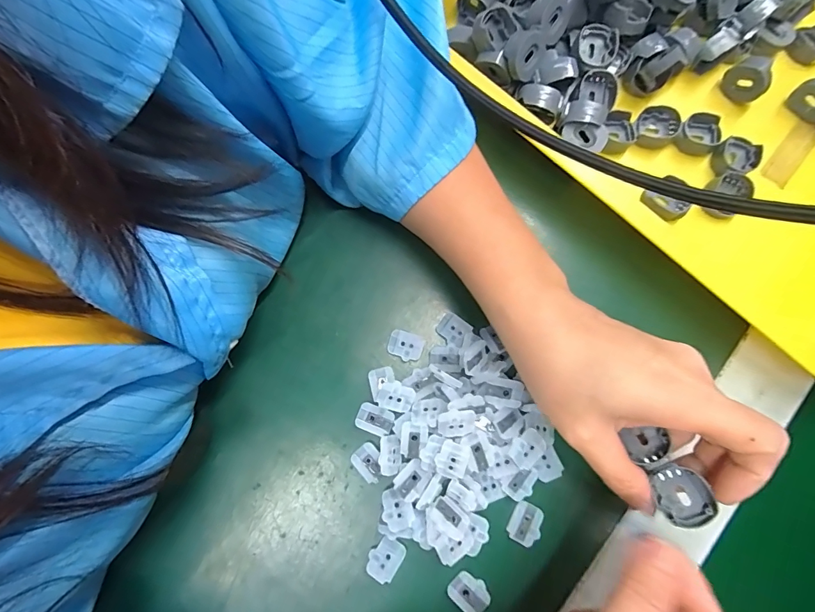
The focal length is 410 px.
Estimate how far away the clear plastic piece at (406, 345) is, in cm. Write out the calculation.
Opposite edges: (388, 340), (422, 352)
Physical size ≈ 2.2 cm
Size in the image = √((422 − 388)² + (352 − 340)²) = 36 px
Distance = focal length × physical size / size in the image = 410 × 2.2 / 36 = 25.1 cm
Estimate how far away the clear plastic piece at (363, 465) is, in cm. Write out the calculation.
Opposite edges: (367, 442), (367, 483)
Physical size ≈ 2.4 cm
Size in the image = 483 − 442 = 41 px
Distance = focal length × physical size / size in the image = 410 × 2.4 / 41 = 24.0 cm
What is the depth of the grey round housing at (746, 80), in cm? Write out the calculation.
Opposite edges: (720, 80), (772, 80)
Physical size ≈ 3.5 cm
Size in the image = 772 − 720 = 52 px
Distance = focal length × physical size / size in the image = 410 × 3.5 / 52 = 27.6 cm
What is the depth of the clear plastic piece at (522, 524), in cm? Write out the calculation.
Opposite edges: (534, 505), (517, 543)
Physical size ≈ 2.4 cm
Size in the image = √((534 − 517)² + (543 − 505)²) = 42 px
Distance = focal length × physical size / size in the image = 410 × 2.4 / 42 = 23.4 cm
